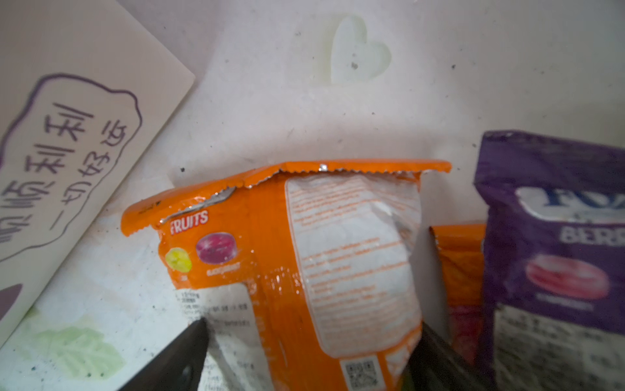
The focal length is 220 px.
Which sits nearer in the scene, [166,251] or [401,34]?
[166,251]

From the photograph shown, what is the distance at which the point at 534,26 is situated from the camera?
4.44 inches

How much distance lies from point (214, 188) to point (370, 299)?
6.9cm

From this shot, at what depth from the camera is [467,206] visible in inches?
4.58

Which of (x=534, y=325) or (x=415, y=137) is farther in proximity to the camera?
(x=415, y=137)

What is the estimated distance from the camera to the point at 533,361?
2.82 inches

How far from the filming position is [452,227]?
11.4cm

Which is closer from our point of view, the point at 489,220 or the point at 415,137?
the point at 489,220

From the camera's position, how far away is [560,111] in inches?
4.47

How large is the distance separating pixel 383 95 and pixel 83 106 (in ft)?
0.425

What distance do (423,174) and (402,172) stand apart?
40 mm

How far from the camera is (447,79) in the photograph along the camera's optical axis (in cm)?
11.5

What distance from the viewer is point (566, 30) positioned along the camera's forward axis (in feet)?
0.368

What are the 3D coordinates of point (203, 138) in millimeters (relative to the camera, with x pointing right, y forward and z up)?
(-56, 119, 35)

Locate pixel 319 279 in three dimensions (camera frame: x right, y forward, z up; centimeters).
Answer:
(0.4, 7.0, -2.2)

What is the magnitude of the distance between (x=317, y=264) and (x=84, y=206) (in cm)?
12.2

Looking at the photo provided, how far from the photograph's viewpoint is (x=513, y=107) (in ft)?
0.374

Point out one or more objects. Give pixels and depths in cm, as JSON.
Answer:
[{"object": "purple packet", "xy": [558, 253], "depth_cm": 6.9}, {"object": "orange packet", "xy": [287, 253], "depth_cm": 7.4}, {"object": "table", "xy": [439, 85], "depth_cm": 11.5}]
